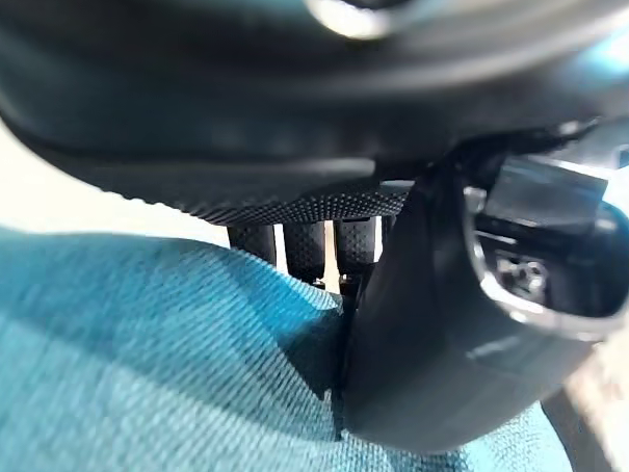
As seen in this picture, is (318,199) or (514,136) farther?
(318,199)

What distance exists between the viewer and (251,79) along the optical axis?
0.160ft

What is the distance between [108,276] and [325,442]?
62mm

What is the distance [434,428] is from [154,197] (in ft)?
0.263

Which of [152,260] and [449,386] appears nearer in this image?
[449,386]

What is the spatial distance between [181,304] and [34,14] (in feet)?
0.183

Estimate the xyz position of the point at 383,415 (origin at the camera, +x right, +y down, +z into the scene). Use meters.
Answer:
(0.015, 0.040, 0.068)

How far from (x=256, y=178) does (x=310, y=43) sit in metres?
0.027

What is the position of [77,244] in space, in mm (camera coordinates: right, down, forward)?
(-50, 2, 69)

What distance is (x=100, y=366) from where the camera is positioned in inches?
2.48

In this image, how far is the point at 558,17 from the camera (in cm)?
3.9

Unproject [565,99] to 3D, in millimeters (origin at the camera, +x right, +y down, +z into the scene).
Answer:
(36, -20, 44)

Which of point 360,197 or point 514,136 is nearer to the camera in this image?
point 514,136

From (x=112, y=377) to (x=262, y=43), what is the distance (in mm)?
66

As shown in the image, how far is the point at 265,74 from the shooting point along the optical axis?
4.8 centimetres

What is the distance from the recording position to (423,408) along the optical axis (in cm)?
6.1

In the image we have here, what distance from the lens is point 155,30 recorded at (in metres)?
0.044

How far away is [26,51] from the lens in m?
0.047

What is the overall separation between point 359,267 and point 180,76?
3.67 inches

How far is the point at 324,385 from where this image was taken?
0.260 feet

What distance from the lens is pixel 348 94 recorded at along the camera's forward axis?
4.9 centimetres
